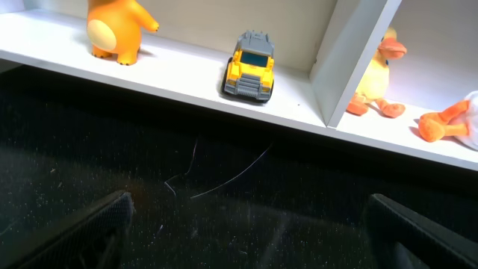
Estimate the yellow truck's real width, not how big it looks in the image. Answer in centimeters. Digits only. Answer: 5.4
Who's farther from the camera here, the yellow truck or the yellow duck near (372, 87)? Answer: yellow duck
Distance from the yellow duck near (372, 87) to the yellow truck near (248, 81)? Answer in centimeters. Digits only. Answer: 19.1
